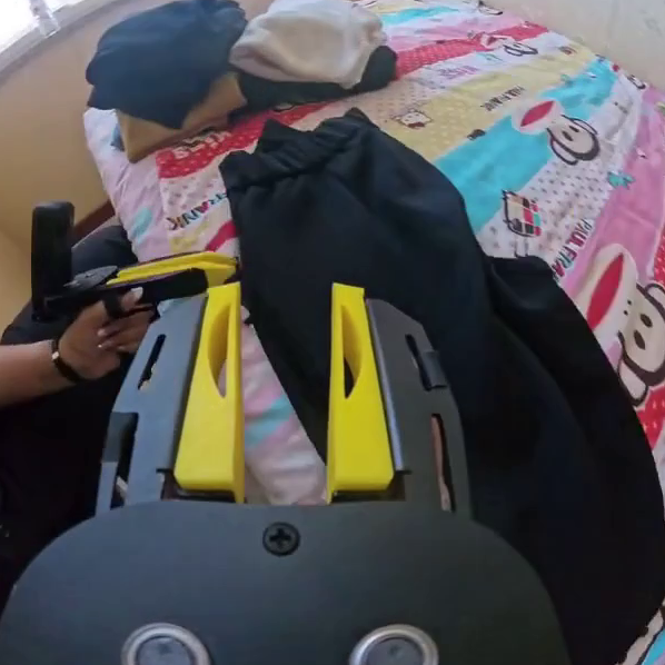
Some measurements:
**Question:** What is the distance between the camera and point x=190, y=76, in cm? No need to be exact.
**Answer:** 38 cm

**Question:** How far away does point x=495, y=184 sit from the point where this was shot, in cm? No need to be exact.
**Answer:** 39 cm

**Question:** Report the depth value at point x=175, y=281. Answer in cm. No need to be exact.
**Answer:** 25 cm

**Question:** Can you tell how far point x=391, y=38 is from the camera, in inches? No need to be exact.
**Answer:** 26 in

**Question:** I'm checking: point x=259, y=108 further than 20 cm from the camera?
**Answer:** yes

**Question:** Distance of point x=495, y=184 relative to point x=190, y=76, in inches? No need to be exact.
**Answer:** 21 in

